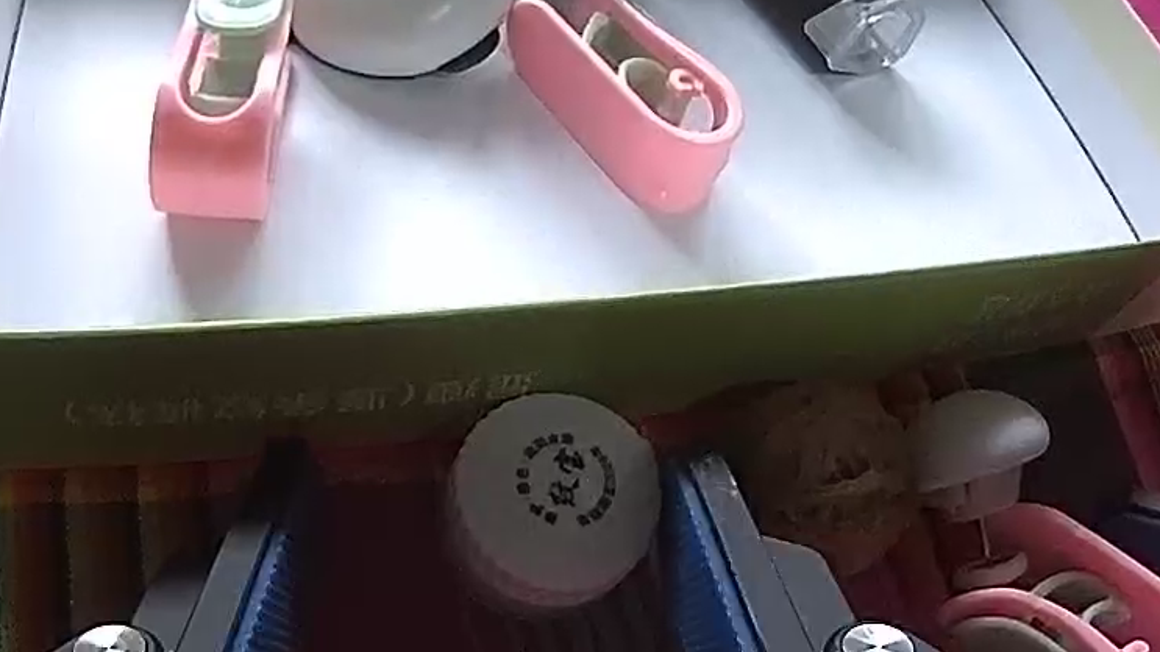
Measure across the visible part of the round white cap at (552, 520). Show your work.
Real size ≈ 2.8 cm
Edges: (552, 393), (552, 615)
Size in pixels = 615 - 393 = 222 px
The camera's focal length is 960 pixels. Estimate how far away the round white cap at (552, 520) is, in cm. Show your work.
Depth = focal length * real size / size in pixels = 960 * 2.8 / 222 = 12.1 cm
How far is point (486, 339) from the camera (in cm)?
11.1
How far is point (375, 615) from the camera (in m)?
0.119
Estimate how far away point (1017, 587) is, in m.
0.129
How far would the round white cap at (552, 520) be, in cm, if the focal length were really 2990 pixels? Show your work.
Depth = focal length * real size / size in pixels = 2990 * 2.8 / 222 = 37.7 cm
